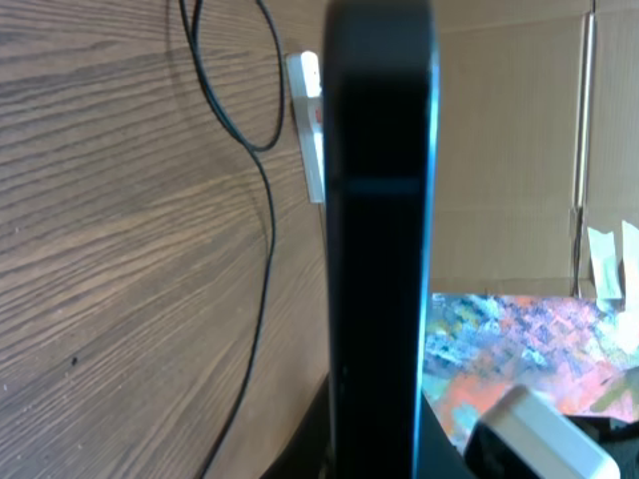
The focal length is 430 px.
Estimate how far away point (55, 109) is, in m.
0.27
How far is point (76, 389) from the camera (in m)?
0.28
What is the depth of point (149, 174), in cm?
34.1
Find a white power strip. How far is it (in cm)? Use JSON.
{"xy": [304, 68], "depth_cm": 56.3}
